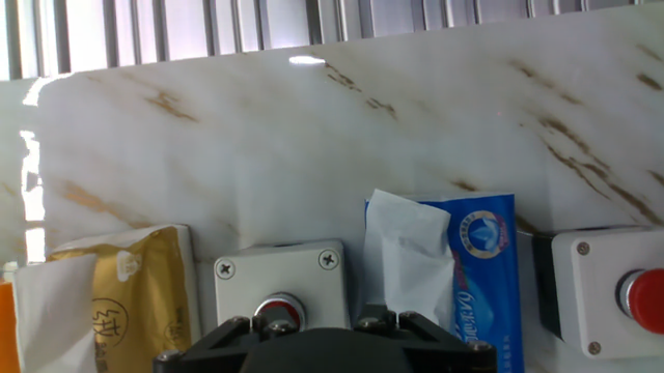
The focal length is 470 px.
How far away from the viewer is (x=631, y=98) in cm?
34.6

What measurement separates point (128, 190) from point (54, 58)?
4.80 inches

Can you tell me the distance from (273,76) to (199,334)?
20.0 centimetres

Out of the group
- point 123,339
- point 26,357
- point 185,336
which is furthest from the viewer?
point 185,336

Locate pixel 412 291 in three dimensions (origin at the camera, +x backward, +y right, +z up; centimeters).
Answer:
(-28.4, 4.7, -6.6)

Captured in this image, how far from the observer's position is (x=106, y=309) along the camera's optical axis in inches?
11.46

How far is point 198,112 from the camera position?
0.36 meters

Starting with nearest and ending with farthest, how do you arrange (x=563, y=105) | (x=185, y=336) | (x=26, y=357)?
(x=26, y=357)
(x=185, y=336)
(x=563, y=105)

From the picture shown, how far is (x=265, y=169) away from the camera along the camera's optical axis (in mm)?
357

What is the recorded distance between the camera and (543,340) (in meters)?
0.34

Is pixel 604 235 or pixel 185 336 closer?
pixel 604 235

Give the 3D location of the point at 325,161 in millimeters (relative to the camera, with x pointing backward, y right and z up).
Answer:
(-355, -7, 16)

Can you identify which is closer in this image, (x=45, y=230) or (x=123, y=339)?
(x=123, y=339)

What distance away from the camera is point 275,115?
0.36 meters

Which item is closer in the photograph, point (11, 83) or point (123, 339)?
point (123, 339)

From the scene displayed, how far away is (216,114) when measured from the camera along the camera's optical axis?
0.36 meters

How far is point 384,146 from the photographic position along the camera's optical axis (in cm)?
35.3

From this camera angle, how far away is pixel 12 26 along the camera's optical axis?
375 millimetres

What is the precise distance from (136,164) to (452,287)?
250 mm

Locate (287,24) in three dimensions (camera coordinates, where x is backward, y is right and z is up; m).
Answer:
(-0.365, -0.037, 0.123)

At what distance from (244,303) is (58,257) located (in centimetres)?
12.9

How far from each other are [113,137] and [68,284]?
0.12 m

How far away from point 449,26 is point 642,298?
0.737ft
